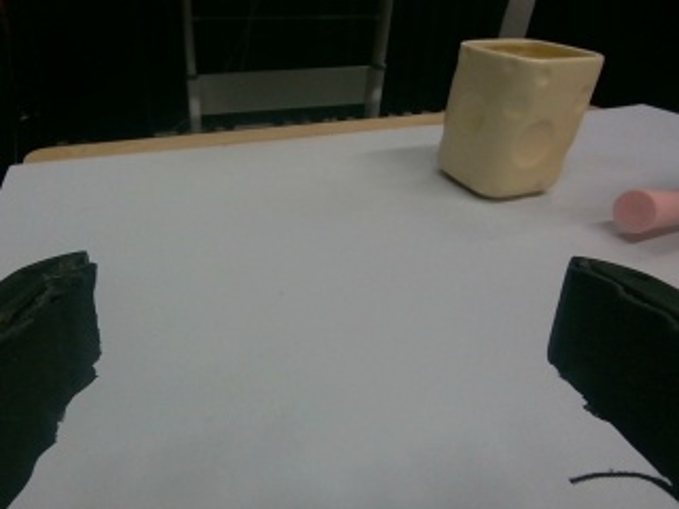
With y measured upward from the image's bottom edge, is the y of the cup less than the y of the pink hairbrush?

no

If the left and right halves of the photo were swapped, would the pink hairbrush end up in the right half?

no

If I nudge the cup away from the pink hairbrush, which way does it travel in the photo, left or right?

left

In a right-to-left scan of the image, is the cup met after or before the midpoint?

before

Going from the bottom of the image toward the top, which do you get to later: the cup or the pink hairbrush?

the cup

